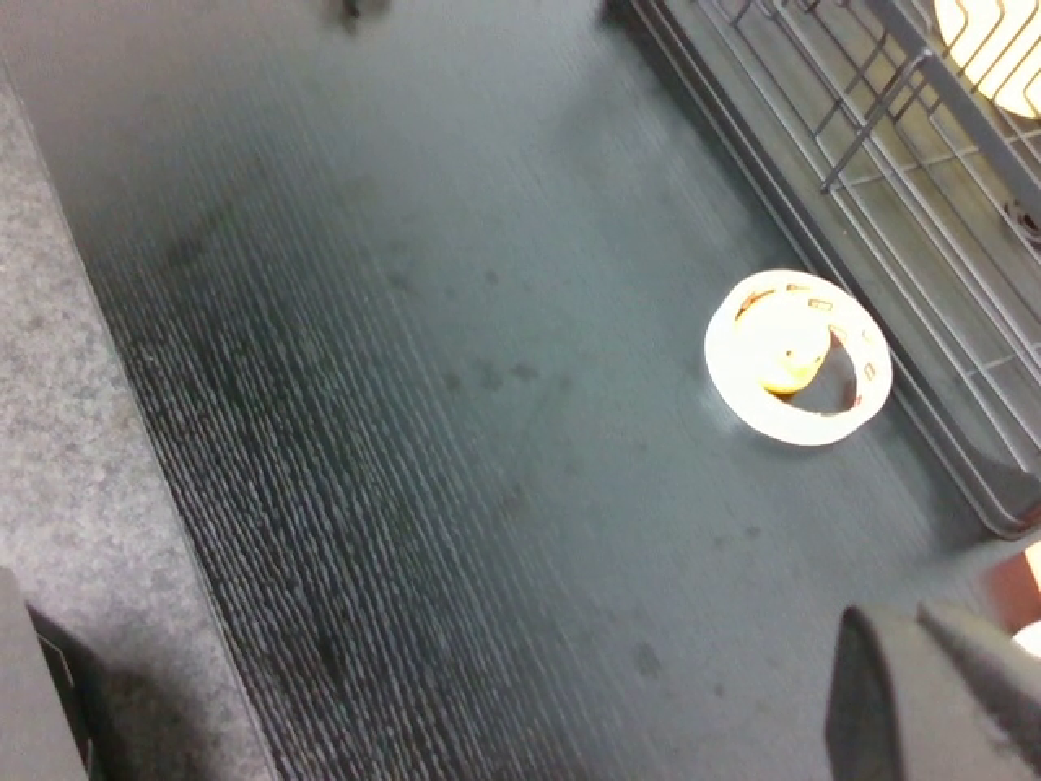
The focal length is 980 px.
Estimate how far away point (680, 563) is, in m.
0.45
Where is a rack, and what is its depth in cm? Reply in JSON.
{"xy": [901, 183], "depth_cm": 57.5}
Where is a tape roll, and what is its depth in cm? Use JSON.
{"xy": [789, 423], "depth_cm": 48.0}
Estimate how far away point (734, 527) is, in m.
0.46
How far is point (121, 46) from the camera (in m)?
0.50
